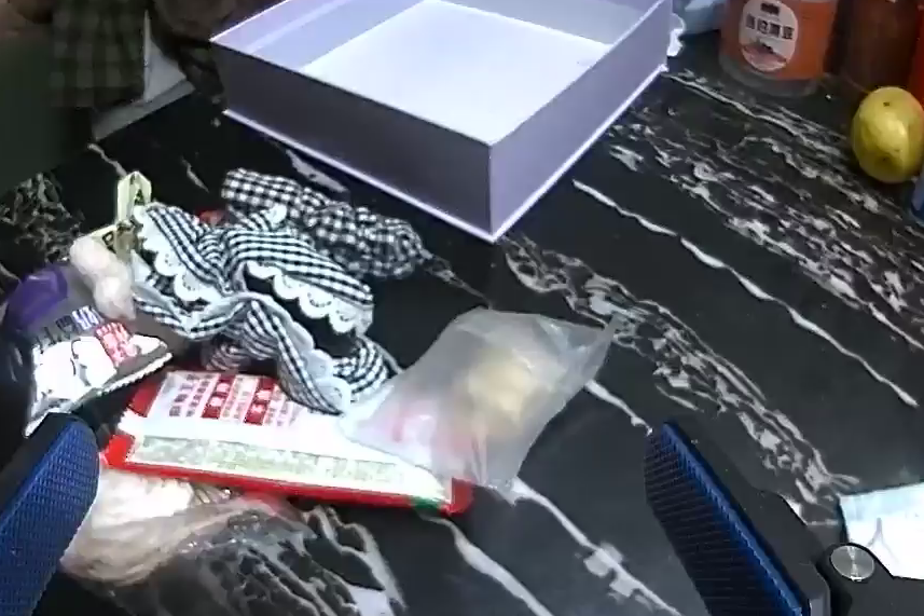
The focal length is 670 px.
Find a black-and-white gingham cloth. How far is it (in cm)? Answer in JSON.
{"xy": [382, 247], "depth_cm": 29.7}
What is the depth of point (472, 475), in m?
0.205
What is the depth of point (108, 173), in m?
0.416
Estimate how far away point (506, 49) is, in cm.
46.6
